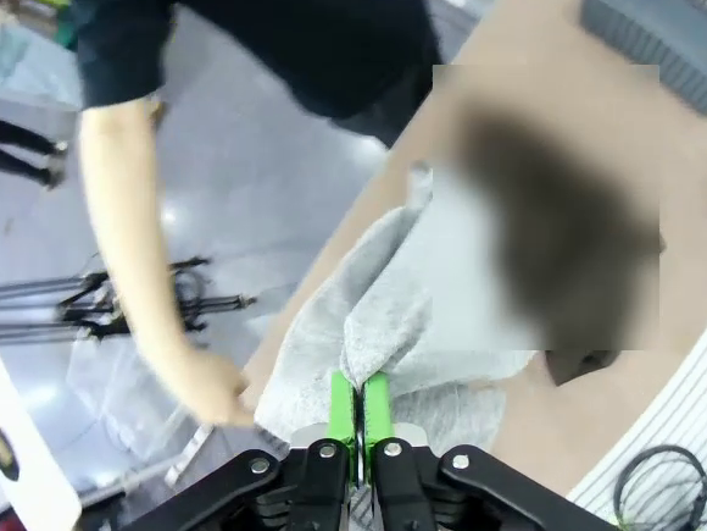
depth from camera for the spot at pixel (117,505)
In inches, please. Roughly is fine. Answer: Approx. 87 in
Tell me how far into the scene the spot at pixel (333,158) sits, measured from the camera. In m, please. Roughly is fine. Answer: Approx. 1.70 m
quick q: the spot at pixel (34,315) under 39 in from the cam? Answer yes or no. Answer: No
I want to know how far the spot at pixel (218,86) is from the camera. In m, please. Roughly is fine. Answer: Approx. 1.90 m
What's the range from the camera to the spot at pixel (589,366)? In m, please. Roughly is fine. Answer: Approx. 0.60 m
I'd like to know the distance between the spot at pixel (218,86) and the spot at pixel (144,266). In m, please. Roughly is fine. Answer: Approx. 1.73 m
